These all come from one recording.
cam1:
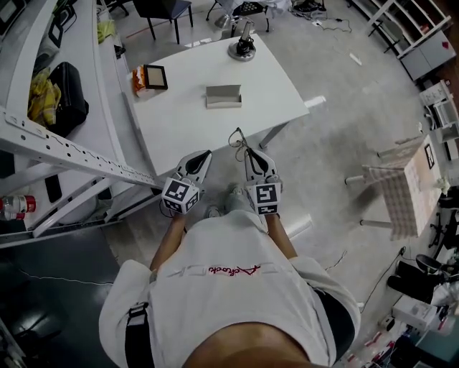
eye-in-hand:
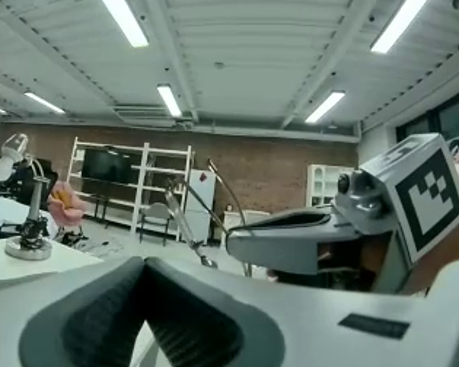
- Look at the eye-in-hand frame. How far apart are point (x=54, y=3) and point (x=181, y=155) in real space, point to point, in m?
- about 3.68m
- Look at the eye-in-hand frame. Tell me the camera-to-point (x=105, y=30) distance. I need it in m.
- about 1.99m
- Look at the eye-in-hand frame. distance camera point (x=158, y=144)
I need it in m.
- about 4.76m
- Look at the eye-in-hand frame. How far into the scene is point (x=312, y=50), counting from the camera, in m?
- about 2.60m
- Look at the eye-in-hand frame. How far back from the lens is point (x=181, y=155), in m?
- about 4.70m
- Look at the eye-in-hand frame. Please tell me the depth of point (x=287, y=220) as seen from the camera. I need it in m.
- about 0.23m
